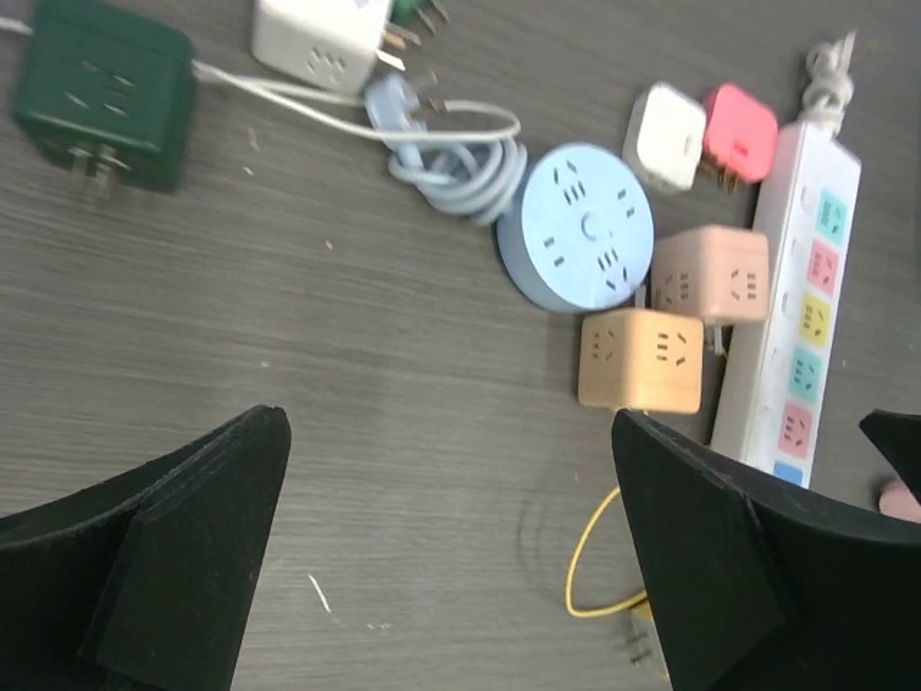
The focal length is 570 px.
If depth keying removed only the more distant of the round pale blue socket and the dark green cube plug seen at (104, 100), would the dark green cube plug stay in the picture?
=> Yes
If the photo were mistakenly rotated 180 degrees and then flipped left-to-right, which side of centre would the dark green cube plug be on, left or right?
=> Left
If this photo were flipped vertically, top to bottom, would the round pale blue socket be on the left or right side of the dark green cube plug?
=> Right
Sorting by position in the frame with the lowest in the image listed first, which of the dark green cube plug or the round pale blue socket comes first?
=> The round pale blue socket
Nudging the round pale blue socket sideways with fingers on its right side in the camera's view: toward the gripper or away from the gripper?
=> Toward the gripper
